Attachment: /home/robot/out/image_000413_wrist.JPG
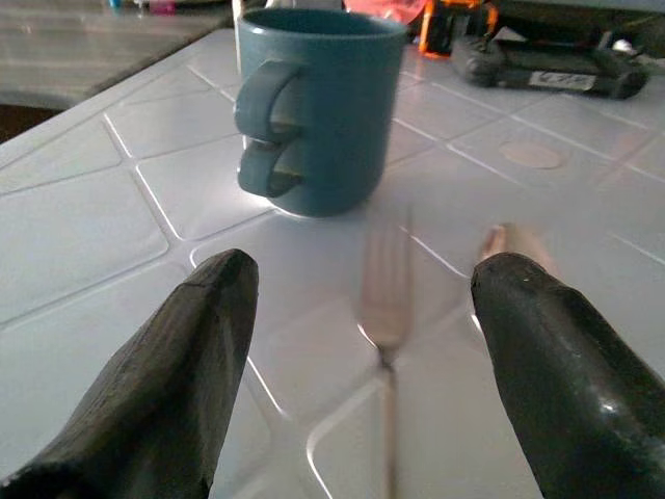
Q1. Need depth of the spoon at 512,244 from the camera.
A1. Looks like 19.6 centimeters.

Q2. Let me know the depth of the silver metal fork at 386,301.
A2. Estimated at 17.4 centimeters.

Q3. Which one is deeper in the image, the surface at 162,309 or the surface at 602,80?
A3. The surface at 602,80 sits farther back.

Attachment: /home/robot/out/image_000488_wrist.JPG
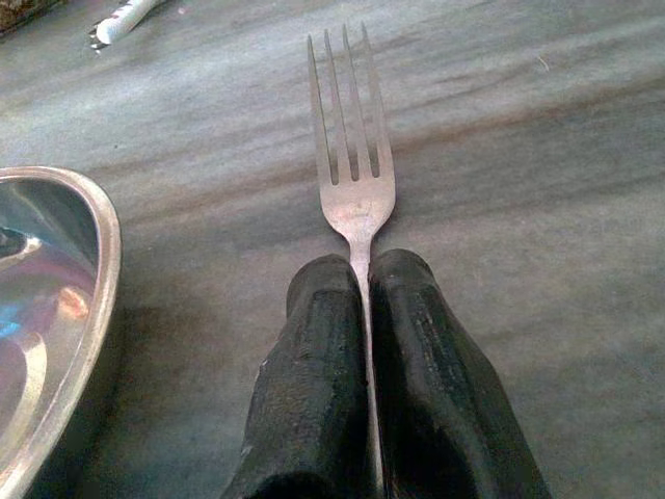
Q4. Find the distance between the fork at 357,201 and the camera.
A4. The camera is 12.2 centimeters from the fork at 357,201.

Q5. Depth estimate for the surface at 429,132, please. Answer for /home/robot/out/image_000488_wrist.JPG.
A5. That's 13.1 centimeters.

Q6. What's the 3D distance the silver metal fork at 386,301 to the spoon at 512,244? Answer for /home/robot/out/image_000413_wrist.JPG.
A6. About 7.0 centimeters, straight-line.

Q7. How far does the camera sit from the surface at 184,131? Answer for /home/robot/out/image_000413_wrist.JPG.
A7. Around 31.2 centimeters.

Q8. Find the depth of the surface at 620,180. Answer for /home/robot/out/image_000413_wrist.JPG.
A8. Estimated at 28.7 centimeters.

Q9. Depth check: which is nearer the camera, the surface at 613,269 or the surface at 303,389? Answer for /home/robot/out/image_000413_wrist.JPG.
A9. The surface at 303,389 sits closer.

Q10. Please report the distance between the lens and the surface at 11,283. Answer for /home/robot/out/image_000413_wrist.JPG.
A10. Depth: 17.4 centimeters.

